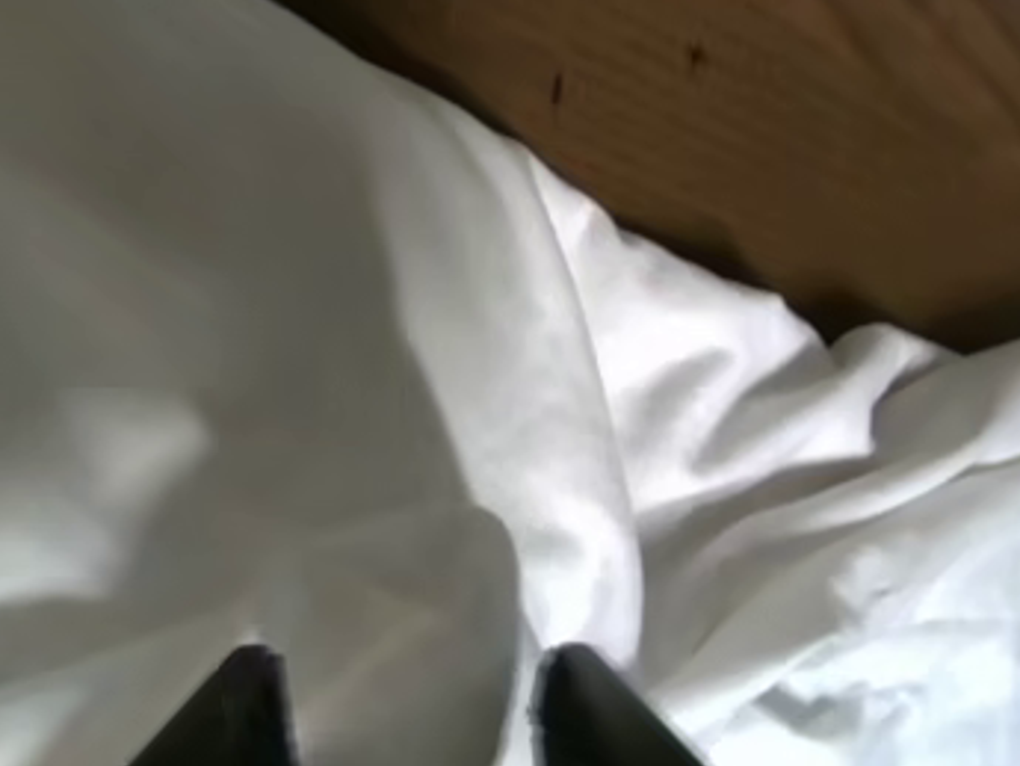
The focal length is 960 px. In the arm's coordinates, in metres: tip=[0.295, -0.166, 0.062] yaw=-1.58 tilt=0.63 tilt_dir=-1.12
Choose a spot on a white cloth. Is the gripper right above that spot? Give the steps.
White cloth: at (57, 350)
Spot straight below the gripper: (202, 524)
Offset right in the picture ≈ -0.017 m
Offset up in the picture ≈ 0.027 m
Picture right, in the arm's axes = (cos(yaw), sin(yaw)) = (cos(-1.58), sin(-1.58)) = (-0.009, -1.000)
Picture up, in the arm's axes = (-sin(yaw), cos(yaw)) = (1.000, -0.009)
Move = offset right · picture right + offset up · picture up = -0.017 · (-0.009, -1.000) + 0.027 · (1.000, -0.009) = (0.027, 0.017) m
Target = tip + move = (0.295, -0.166) + (0.027, 0.017) = (0.322, -0.149) m
Length of the move = √(0.027² + 0.017²) = 0.032 m
Lined up (within 0.02 m)? 0.032 ≥ 0.02, so no
